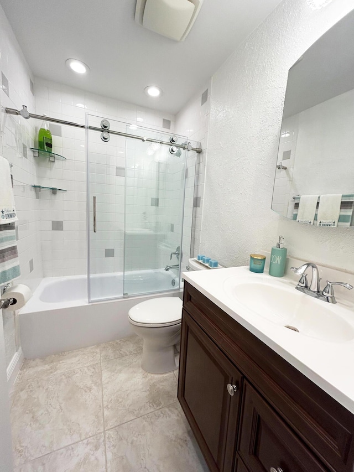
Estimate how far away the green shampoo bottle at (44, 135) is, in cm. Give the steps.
Endpoints: (45, 122), (44, 151)
Physical span: about 29.6 cm
Span in the image = sqrt((45 - 44)^2 + (151 - 122)^2) = 29 px
Focal length: about 190 px
Depth = focal length * physical span / span in the image = 190 * 29.6 / 29 = 193.9 cm
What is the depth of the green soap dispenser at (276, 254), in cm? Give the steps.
Endpoints: (281, 235), (276, 277)
Physical span: about 21.9 cm
Span in the image = sqrt((281 - 276)^2 + (277 - 235)^2) = 42 px
Depth = focal length * physical span / span in the image = 190 * 21.9 / 42 = 99.1 cm
